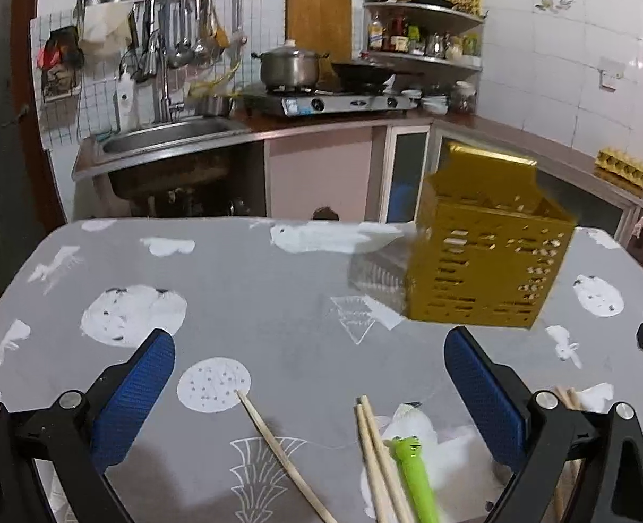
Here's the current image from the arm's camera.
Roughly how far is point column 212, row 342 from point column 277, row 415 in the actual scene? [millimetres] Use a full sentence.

The actual distance between point column 212, row 342 and point column 277, row 415 is close to 96 millimetres.

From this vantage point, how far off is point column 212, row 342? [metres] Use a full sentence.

Seen from the camera, point column 212, row 342 lies at a depth of 0.285 metres.

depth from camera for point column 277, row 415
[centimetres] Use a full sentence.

The z-distance from the camera to point column 277, row 415 is 23.0 centimetres.

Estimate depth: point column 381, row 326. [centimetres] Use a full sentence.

Relative to the camera, point column 381, row 326 sits at a depth of 31.5 centimetres.

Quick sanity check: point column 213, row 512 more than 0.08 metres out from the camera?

Yes.

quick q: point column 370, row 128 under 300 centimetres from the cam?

Yes.

